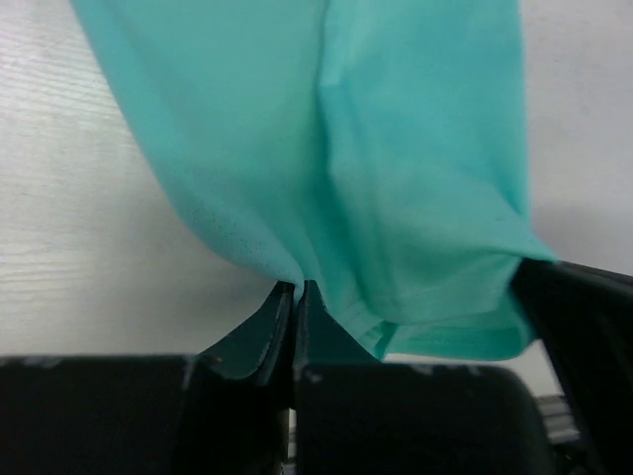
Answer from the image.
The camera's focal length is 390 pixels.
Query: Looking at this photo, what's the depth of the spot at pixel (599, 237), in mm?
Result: Around 300 millimetres.
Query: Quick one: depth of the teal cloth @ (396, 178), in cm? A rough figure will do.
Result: It's roughly 17 centimetres from the lens.
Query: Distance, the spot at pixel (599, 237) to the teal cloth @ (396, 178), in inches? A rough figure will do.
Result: roughly 9 inches
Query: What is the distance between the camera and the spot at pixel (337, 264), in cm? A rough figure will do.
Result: About 18 centimetres.
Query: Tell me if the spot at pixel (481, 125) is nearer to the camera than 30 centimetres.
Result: yes
